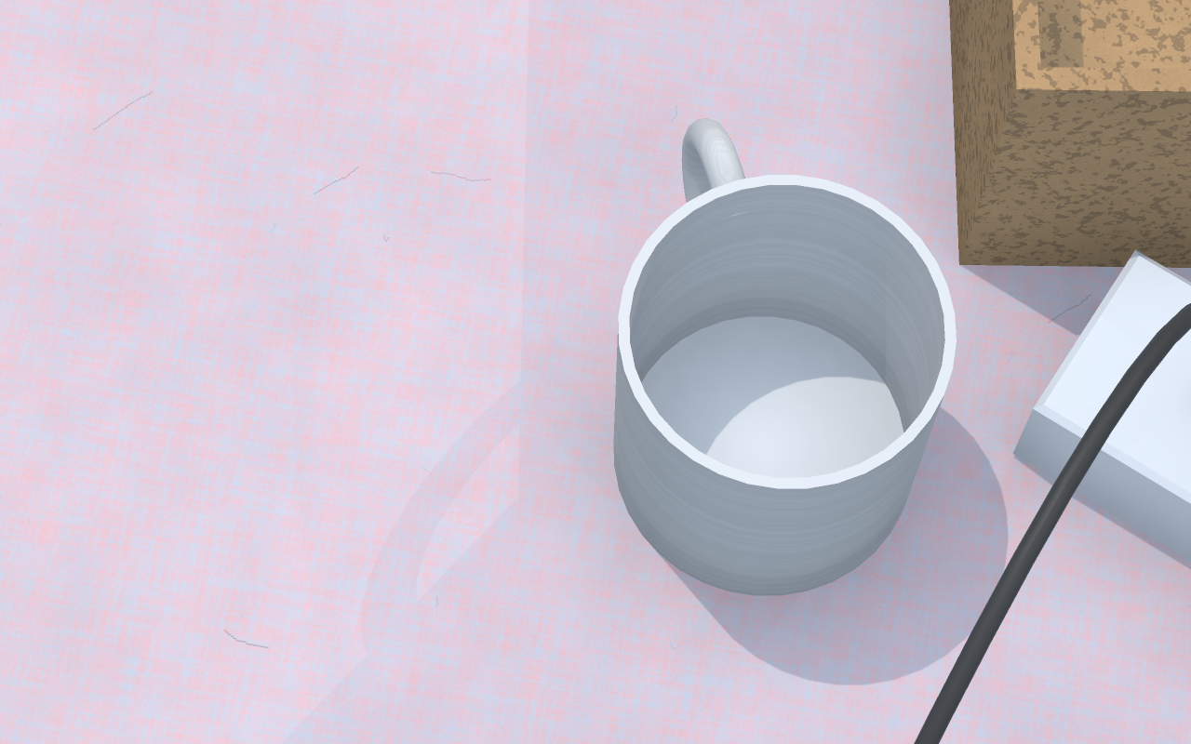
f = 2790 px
From where the picture was taken, the mug at 775,375 is about 839 millimetres away.
The 3D distance between the mug at 775,375 and the surface at 1089,464 comes to 260 millimetres.
The range from the camera to the surface at 114,647 is 812 millimetres.
Of the surface at 975,657 and the surface at 810,527, the more distant from the viewpoint is the surface at 810,527.
In the comparison between the surface at 1089,464 and the surface at 810,417, the closer to the camera is the surface at 1089,464.
Relative to the camera, the surface at 1067,522 sits at a depth of 827 millimetres.
The distance from the camera to the surface at 940,352 comes out to 750 millimetres.
